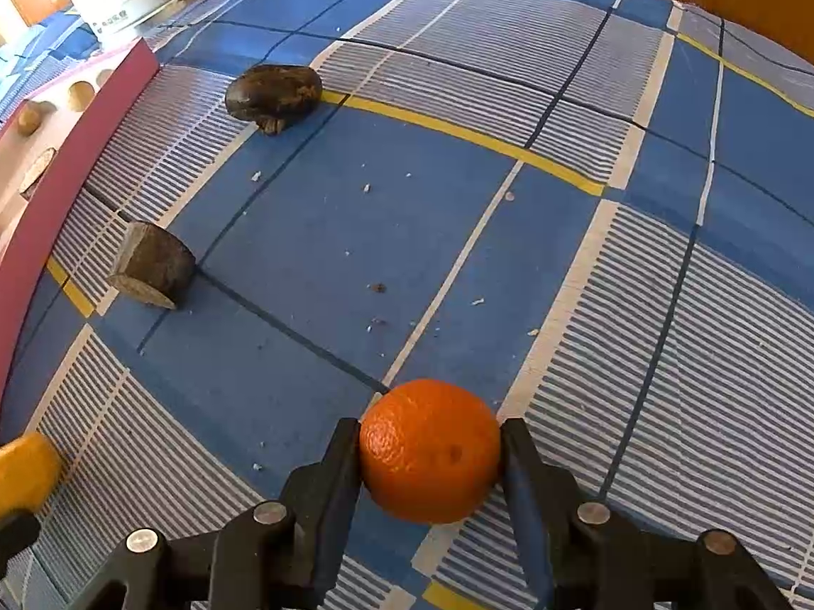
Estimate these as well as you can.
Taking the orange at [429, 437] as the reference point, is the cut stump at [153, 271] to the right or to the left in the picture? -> left
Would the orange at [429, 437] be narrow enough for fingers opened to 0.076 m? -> yes
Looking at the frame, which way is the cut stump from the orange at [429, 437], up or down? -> up
